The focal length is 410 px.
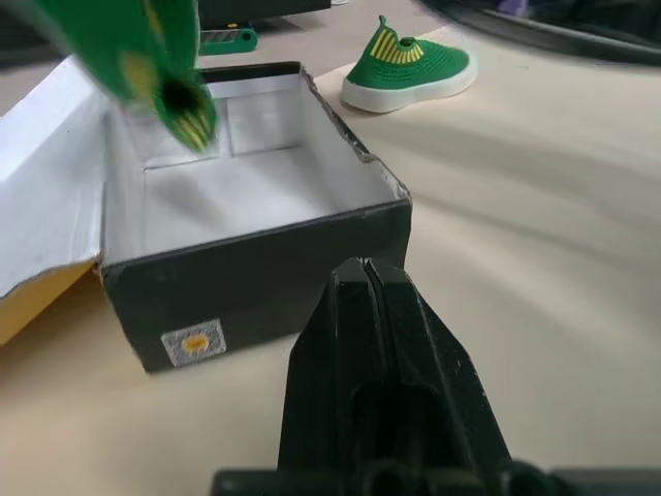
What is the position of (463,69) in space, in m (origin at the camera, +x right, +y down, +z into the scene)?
(0.132, -0.180, 0.402)

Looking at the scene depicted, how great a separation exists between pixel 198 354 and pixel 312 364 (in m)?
0.129

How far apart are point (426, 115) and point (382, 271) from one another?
1.088ft

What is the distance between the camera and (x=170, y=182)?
0.278 metres

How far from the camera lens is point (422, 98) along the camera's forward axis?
15.40 inches

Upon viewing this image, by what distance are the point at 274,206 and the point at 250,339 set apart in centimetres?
10.6

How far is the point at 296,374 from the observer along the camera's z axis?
0.068 metres

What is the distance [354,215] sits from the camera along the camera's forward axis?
16.5 cm

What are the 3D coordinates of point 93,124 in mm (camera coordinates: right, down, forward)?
(-124, -66, 212)

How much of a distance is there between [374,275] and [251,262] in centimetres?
8.8

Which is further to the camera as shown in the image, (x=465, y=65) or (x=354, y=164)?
(x=465, y=65)

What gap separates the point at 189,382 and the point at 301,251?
0.080 metres

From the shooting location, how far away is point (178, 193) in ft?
0.888

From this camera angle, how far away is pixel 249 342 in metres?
0.188

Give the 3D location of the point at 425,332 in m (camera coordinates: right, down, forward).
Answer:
(0.016, 0.014, 0.068)

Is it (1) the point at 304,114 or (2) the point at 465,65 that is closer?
(1) the point at 304,114

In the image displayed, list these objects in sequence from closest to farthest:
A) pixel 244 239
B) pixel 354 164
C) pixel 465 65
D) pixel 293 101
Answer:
1. pixel 244 239
2. pixel 354 164
3. pixel 293 101
4. pixel 465 65

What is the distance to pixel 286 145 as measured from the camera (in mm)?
316

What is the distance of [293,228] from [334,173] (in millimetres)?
109

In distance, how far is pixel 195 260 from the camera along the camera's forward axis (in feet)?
0.485

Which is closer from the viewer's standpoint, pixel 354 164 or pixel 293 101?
pixel 354 164

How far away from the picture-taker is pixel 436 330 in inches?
2.73

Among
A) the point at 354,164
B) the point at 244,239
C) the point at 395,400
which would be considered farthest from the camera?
the point at 354,164
